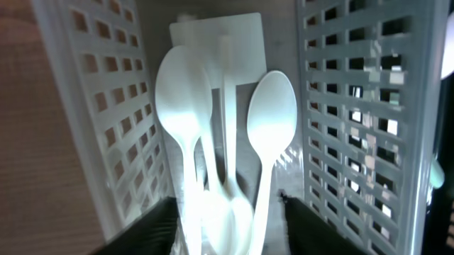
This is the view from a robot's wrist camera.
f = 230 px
> Tell me the end-effector-frame translation to the white plastic spoon at [272, 114]. Give it in meters. Positive means right and up and forward.
[0.032, 0.007, 0.084]
